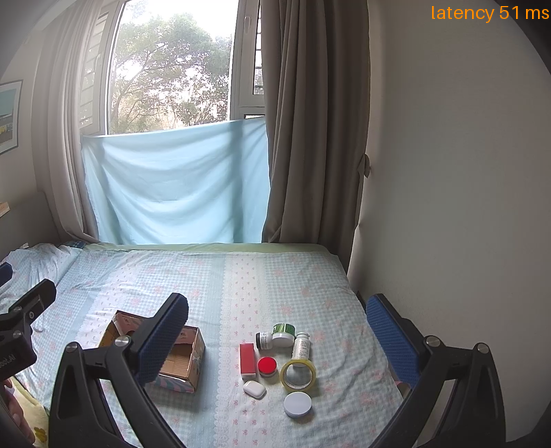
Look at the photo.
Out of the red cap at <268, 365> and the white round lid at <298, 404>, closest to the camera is the white round lid.
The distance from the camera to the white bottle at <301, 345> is 57 centimetres.
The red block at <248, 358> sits 53 centimetres from the camera.
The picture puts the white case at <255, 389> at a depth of 46 centimetres.
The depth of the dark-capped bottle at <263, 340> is 58 centimetres.
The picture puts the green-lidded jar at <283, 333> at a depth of 58 centimetres.
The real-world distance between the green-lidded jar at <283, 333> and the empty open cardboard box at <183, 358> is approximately 33 centimetres.
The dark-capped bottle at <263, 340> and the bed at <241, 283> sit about 32 centimetres from each other.
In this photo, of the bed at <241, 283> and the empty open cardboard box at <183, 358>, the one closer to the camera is the empty open cardboard box.
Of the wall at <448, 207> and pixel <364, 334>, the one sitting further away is pixel <364, 334>.
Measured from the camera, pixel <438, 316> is 49 centimetres away.
